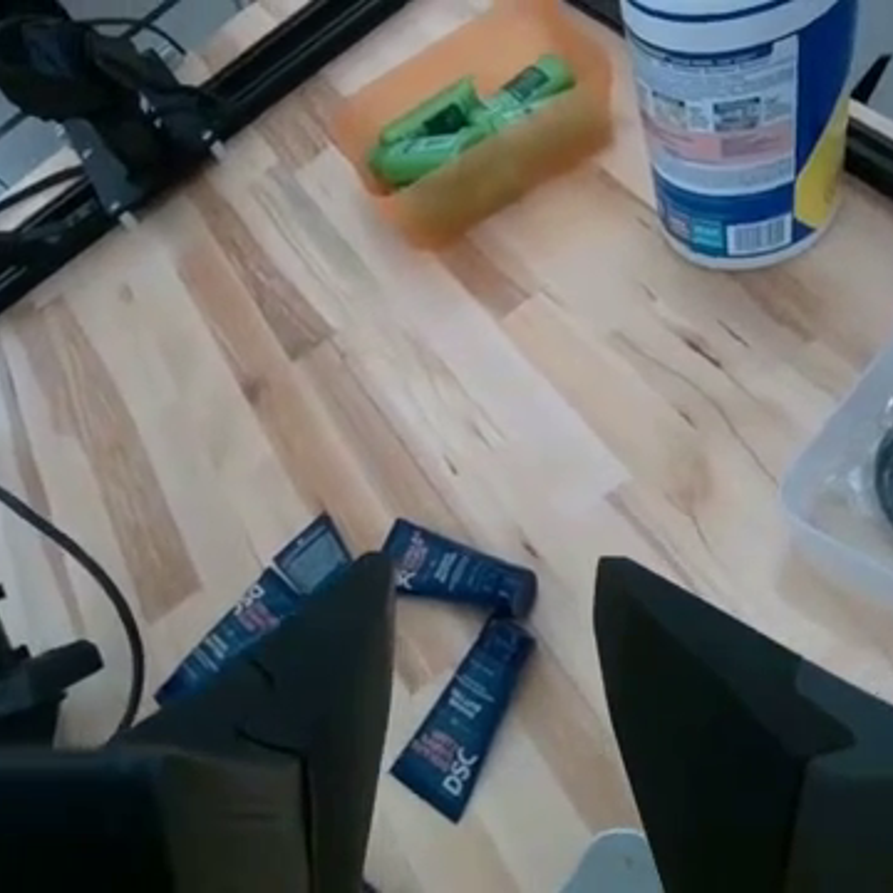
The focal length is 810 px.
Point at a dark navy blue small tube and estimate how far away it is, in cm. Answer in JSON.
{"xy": [437, 767], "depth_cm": 42.1}
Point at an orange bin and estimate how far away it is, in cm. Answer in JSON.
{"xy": [487, 184], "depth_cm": 57.0}
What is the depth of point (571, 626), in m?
0.437
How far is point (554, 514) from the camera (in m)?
0.470
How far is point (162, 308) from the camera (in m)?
0.686
